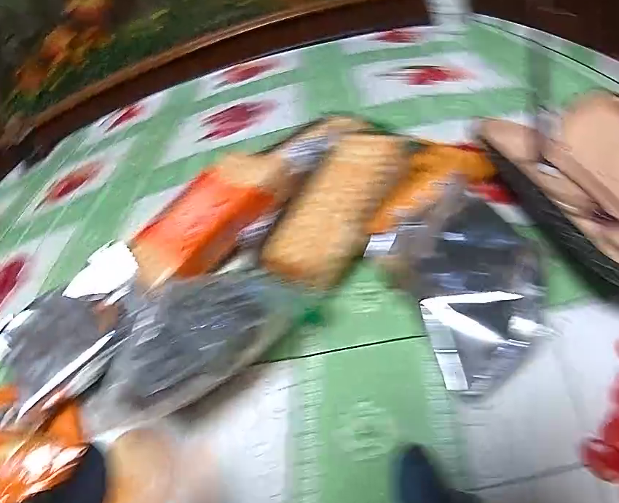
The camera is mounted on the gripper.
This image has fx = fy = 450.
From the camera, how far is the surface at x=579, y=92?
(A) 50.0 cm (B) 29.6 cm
(B) 29.6 cm
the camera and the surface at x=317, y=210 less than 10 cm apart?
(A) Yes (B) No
(B) No
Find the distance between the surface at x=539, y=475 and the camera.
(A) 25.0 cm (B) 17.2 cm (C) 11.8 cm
(C) 11.8 cm
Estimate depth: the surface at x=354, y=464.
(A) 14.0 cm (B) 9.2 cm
(A) 14.0 cm
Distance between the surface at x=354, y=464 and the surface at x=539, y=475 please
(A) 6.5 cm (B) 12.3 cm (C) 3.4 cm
(A) 6.5 cm
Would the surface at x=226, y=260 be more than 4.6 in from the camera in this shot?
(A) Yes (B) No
(A) Yes
